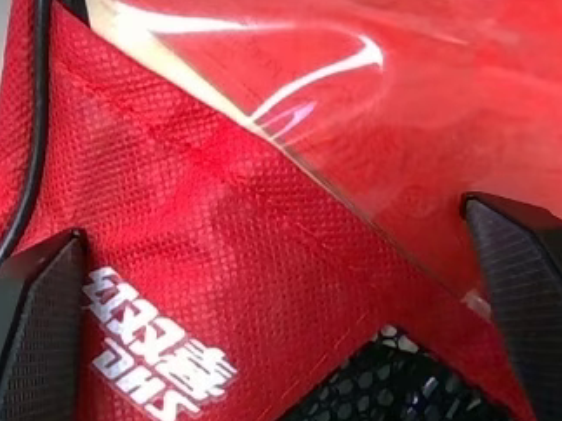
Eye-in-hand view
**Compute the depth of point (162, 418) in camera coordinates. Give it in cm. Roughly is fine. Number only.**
12

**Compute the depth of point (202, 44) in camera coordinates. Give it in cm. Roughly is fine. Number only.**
13

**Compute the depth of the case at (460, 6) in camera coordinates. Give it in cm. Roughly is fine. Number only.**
14

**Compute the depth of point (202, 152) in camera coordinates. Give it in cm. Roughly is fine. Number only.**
12

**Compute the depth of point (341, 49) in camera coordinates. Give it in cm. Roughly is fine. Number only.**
13

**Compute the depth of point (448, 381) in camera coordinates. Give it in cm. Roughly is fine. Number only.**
13

